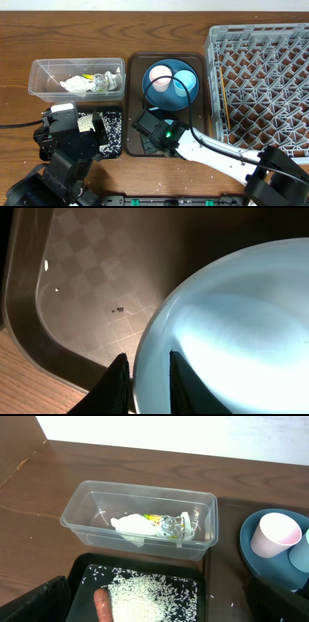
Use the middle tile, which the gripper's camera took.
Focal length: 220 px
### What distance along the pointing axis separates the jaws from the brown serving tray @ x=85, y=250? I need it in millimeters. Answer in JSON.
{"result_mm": 62}

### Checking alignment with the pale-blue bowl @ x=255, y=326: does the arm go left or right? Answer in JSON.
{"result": "right"}

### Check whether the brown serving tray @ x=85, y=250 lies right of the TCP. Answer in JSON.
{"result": false}

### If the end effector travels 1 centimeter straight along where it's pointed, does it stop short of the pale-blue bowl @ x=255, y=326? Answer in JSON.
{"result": true}

